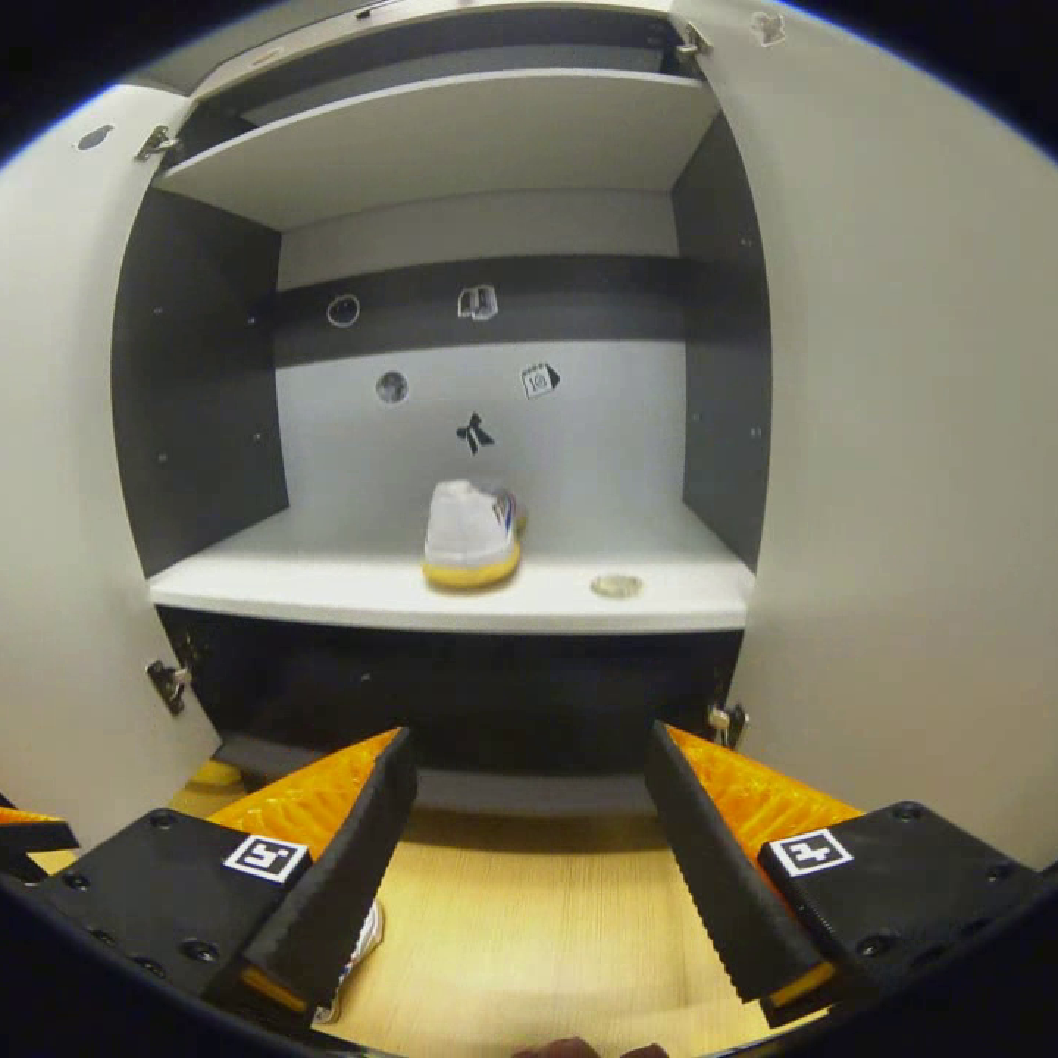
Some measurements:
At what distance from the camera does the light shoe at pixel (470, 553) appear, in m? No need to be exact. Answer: Around 0.26 m.
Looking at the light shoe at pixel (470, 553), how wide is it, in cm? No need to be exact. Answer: Somewhere near 5 cm.
